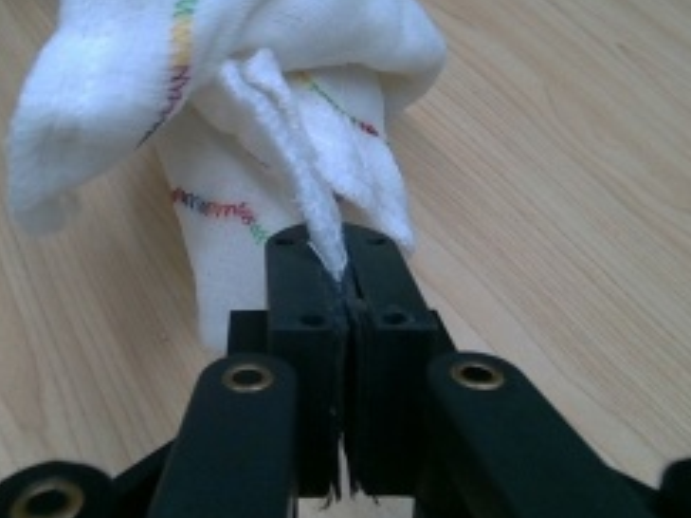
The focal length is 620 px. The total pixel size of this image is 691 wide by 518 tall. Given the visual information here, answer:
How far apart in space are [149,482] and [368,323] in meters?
0.032

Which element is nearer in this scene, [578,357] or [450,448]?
[450,448]

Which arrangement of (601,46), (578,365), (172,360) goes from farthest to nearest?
1. (601,46)
2. (578,365)
3. (172,360)

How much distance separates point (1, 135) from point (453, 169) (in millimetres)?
158

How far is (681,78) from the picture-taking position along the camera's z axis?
30.2 cm

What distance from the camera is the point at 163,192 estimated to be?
19.4 centimetres

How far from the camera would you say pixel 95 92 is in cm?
9.1

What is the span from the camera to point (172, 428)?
155mm

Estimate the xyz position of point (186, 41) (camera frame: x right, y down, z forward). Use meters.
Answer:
(-0.027, -0.037, 0.101)

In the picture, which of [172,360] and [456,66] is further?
[456,66]

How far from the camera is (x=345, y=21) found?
13.5 cm

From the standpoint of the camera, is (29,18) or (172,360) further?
(29,18)

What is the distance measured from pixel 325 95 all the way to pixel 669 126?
19.7cm

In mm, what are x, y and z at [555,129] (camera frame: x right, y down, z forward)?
(84, -53, 259)

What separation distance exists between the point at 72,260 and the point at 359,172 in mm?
94

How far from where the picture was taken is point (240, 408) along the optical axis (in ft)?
0.208

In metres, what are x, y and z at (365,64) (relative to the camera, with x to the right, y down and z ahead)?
(0.005, -0.051, 0.162)

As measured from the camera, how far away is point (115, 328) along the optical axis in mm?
165

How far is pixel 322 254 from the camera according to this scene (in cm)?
9.6

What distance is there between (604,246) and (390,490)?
0.173m

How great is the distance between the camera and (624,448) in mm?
185

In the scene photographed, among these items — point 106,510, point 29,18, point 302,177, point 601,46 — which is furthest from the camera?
point 601,46

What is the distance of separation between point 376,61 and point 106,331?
0.338ft
